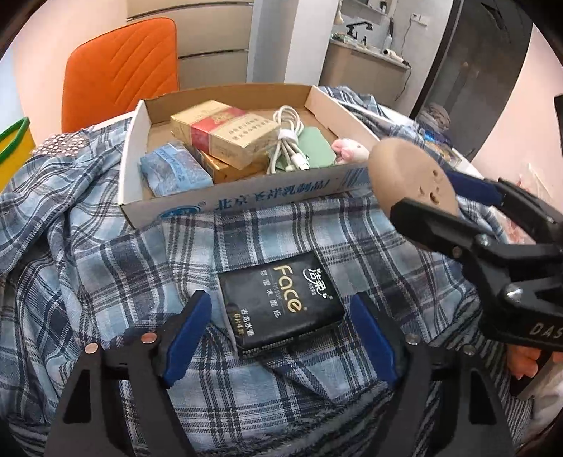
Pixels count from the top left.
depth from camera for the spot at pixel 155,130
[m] About 0.220 m.
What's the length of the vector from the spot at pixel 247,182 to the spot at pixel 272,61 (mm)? About 1320 mm.
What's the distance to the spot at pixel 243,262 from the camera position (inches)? About 5.9 in.
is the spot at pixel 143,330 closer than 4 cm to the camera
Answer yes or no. No.
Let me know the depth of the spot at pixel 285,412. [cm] About 9.2 cm.
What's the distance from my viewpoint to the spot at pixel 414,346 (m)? About 0.061 m.
